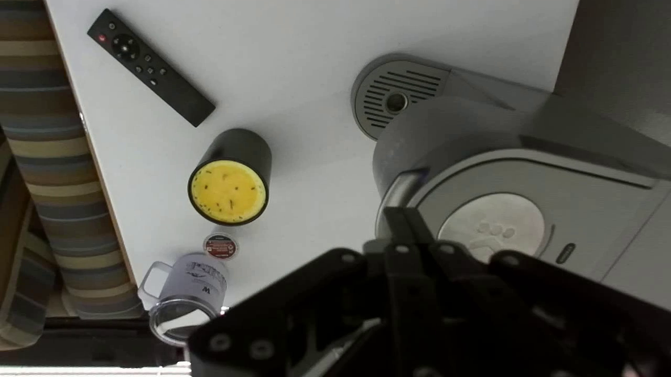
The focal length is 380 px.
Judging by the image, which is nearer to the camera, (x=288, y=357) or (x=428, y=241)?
(x=288, y=357)

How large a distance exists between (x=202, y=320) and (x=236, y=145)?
25.2cm

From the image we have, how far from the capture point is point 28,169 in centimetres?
57.9

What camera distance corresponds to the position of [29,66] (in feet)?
1.676

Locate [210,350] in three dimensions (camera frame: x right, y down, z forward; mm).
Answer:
(-27, 34, 82)

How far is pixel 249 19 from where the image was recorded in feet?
1.437

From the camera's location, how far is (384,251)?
0.127 metres

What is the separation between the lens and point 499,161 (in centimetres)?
20.4

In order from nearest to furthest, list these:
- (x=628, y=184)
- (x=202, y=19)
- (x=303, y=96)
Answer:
(x=628, y=184)
(x=202, y=19)
(x=303, y=96)

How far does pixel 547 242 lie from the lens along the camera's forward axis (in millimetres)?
230

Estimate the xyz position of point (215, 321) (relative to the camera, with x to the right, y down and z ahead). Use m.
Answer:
(-0.028, 0.031, 0.091)

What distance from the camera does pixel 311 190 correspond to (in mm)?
554

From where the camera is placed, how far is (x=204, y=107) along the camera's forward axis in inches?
18.64

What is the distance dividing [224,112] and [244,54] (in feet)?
0.257

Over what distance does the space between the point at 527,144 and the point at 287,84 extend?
1.084 ft

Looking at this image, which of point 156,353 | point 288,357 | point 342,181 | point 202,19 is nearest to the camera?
point 288,357

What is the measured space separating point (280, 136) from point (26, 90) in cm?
35.3

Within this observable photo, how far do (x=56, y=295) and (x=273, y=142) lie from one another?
0.518 m

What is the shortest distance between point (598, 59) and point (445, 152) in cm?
59.3

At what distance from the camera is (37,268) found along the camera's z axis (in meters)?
0.642

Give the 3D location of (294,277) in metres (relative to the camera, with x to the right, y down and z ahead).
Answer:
(-0.012, 0.025, 0.110)

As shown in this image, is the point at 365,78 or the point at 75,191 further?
the point at 75,191

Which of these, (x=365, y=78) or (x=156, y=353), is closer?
(x=365, y=78)
